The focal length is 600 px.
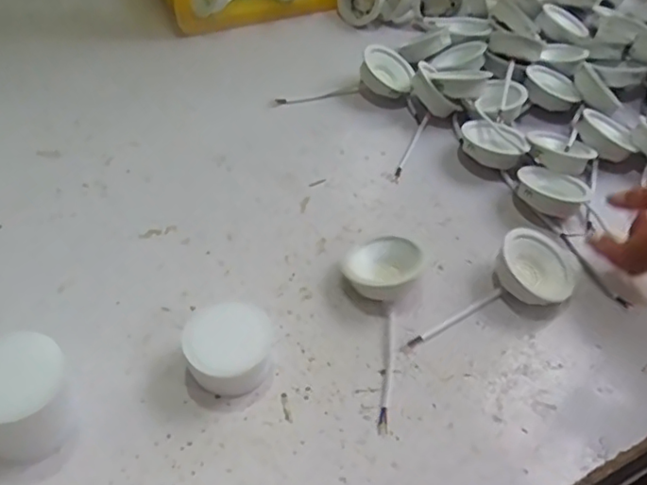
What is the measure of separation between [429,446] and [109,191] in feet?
1.211

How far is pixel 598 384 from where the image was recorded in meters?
0.474

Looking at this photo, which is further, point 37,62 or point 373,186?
point 37,62

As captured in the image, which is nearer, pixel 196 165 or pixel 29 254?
pixel 29 254

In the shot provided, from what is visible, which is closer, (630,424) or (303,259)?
(630,424)

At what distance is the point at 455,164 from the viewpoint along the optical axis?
0.640 m

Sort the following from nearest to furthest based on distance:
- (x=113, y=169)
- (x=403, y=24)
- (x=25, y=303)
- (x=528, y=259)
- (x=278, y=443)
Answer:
(x=278, y=443)
(x=25, y=303)
(x=528, y=259)
(x=113, y=169)
(x=403, y=24)

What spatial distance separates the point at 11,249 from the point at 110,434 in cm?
19.9

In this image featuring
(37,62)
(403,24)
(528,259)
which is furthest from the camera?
(403,24)

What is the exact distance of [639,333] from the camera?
511 mm

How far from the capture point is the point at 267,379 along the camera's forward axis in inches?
17.86

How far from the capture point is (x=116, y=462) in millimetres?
405

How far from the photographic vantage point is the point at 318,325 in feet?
1.608

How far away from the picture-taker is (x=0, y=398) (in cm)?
35.4

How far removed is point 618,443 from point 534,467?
7.2 centimetres

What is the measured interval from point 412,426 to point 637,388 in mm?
191

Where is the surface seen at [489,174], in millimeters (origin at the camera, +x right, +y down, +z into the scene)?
(174, -72, 626)

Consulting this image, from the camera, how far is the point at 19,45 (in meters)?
0.705

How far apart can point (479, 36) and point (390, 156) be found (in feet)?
0.778

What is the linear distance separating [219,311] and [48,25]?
1.682 feet

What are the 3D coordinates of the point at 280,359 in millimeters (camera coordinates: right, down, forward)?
(-33, 91, 465)

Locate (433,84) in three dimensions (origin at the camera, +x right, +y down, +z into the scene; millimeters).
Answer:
(119, -172, 647)

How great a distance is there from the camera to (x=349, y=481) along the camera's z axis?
409 millimetres
